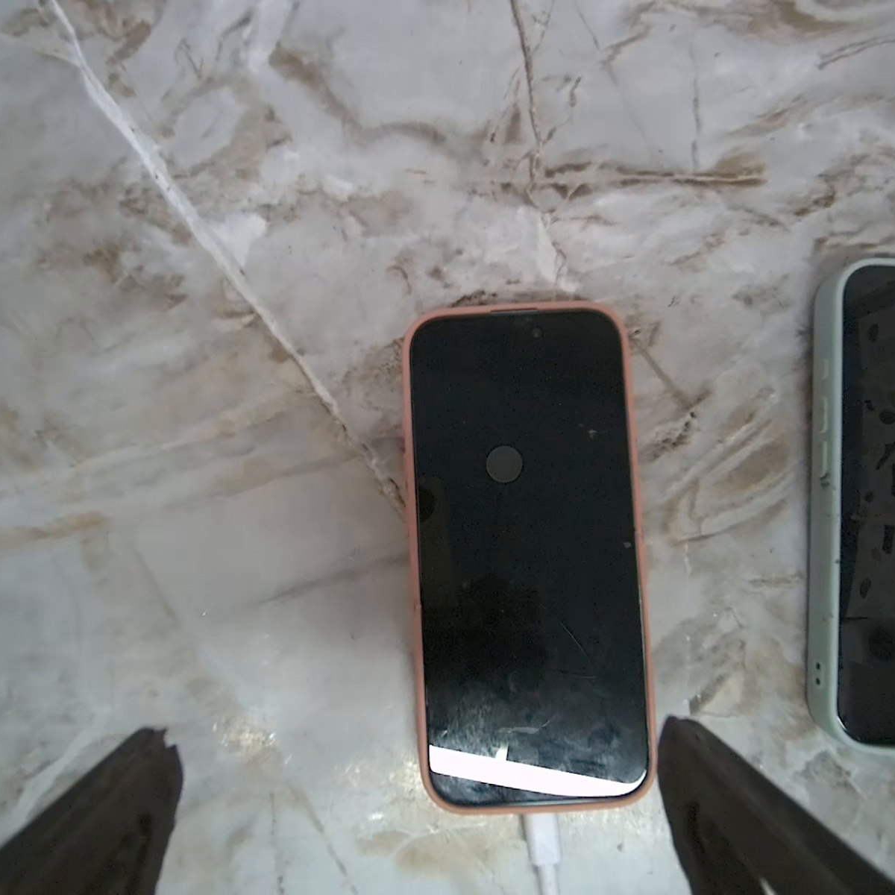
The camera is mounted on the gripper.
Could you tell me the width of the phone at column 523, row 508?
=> about 7.1 centimeters
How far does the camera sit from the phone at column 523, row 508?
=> about 15.6 centimeters
